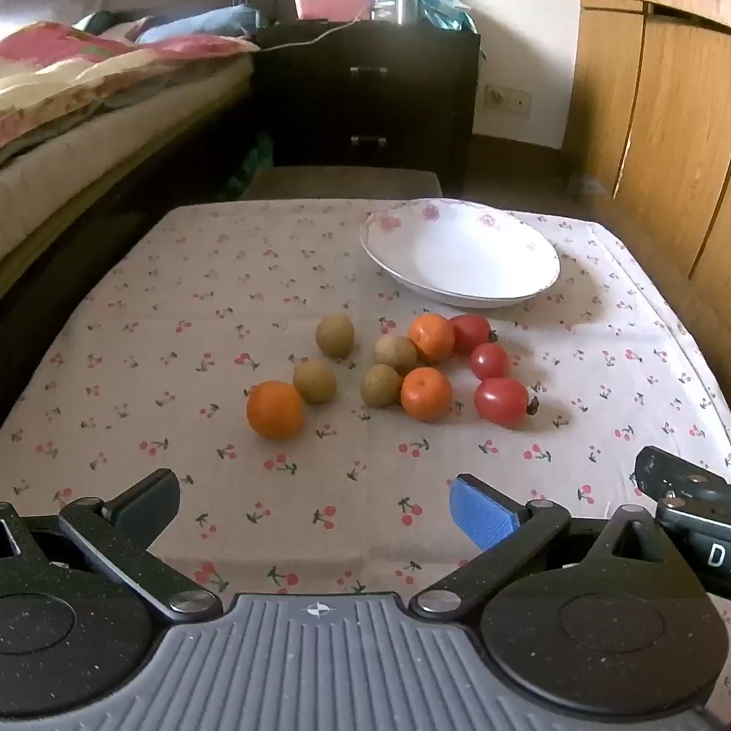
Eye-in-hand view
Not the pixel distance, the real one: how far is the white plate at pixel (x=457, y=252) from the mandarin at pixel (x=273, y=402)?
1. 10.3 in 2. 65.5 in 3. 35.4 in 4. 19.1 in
1. 10.3 in
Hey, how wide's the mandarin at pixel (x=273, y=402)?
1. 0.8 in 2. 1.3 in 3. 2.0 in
2. 1.3 in
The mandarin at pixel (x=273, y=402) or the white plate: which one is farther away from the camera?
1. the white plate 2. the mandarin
1. the white plate
